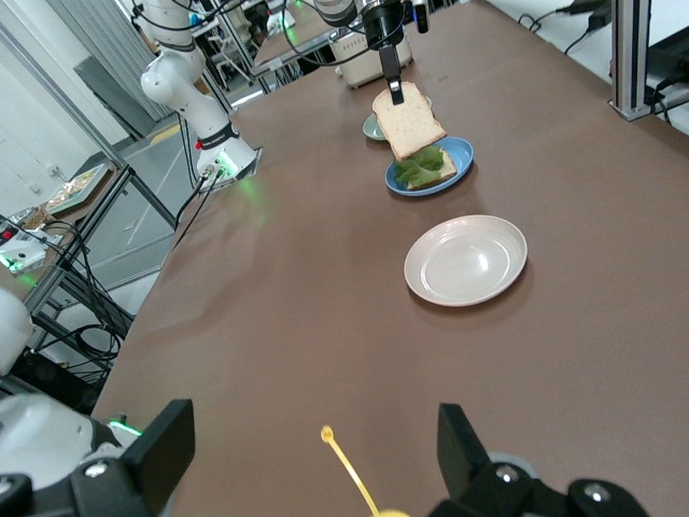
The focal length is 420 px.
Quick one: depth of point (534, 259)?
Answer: 643 millimetres.
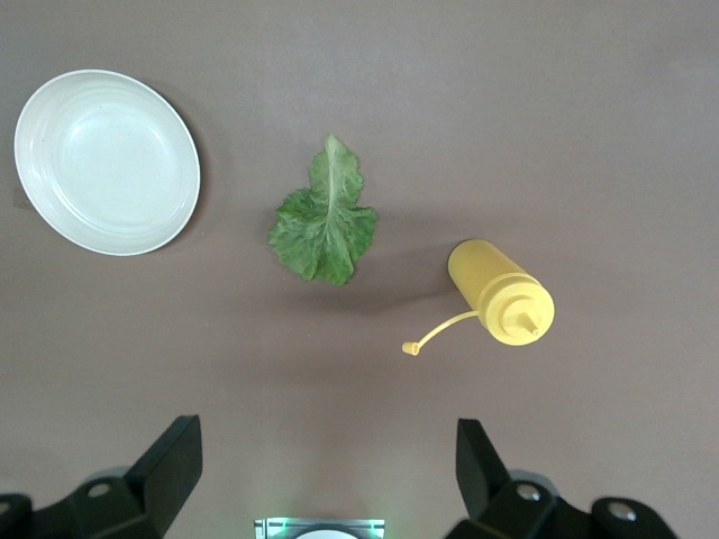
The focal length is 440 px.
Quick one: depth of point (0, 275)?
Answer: 534 millimetres.
